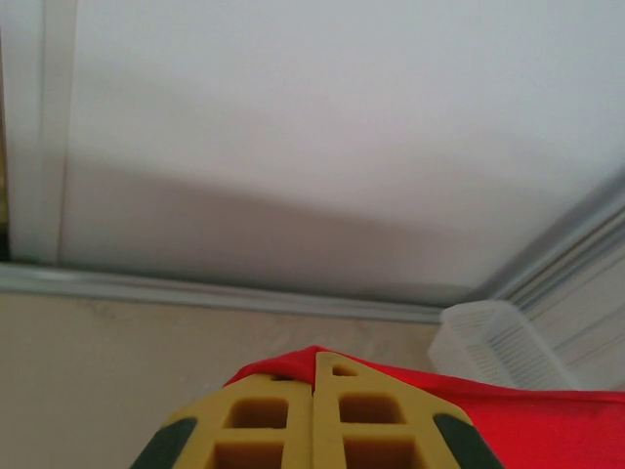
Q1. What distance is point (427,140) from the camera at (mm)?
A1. 583 millimetres

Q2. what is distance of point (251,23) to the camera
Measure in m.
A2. 0.417 metres

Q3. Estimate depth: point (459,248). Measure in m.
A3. 0.815 metres

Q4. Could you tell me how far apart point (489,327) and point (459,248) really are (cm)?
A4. 20.0 centimetres

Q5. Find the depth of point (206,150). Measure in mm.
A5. 521 millimetres

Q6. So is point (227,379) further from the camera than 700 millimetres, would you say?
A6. no

